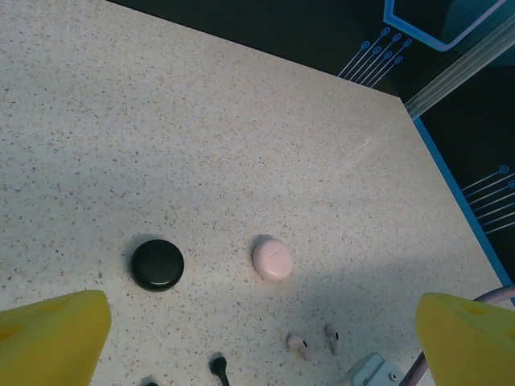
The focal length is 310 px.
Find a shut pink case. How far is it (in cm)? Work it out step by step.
Pixel: (273, 259)
Endpoints: (260, 241), (285, 278)
Size in pixels = √((285 − 260)² + (278 − 241)²) = 45 px
Physical size ≈ 5.0 cm
Distance from the camera = focal length × physical size ÷ size in pixels = 310 × 5.0 ÷ 45 = 34.4 cm
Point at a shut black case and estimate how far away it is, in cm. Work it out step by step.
Pixel: (158, 264)
Endpoints: (130, 265), (183, 265)
Size in pixels = 183 − 130 = 53 px
Physical size ≈ 4.8 cm
Distance from the camera = focal length × physical size ÷ size in pixels = 310 × 4.8 ÷ 53 = 28.1 cm
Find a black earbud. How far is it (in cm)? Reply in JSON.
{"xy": [219, 369], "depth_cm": 27.7}
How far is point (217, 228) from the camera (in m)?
0.359
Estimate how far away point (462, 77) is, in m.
0.739
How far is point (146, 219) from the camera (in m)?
0.322
